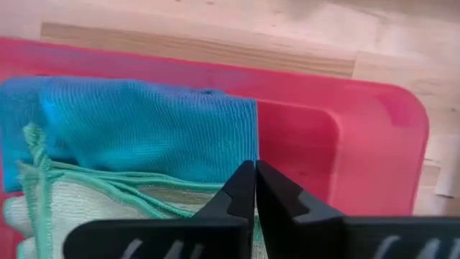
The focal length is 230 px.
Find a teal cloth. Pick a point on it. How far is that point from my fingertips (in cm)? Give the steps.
Where the fingertips would meet: pixel (256, 169), depth ≈ 10.9 cm
Teal cloth: pixel (122, 125), depth ≈ 13.2 cm
Ahead = object depth − fingertip depth = 13.2 − 10.9 = 2.3 cm
Right of the fingertips ≈ -7.4 cm
Down from the fingertips ≈ -2.1 cm
Total distance = √(ahead² + right² + down²) = √(2.3² + (-7.4)² + (-2.1)²) = 8.0 cm
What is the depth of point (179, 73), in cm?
16.9
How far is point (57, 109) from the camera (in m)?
0.128
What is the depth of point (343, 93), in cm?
16.5
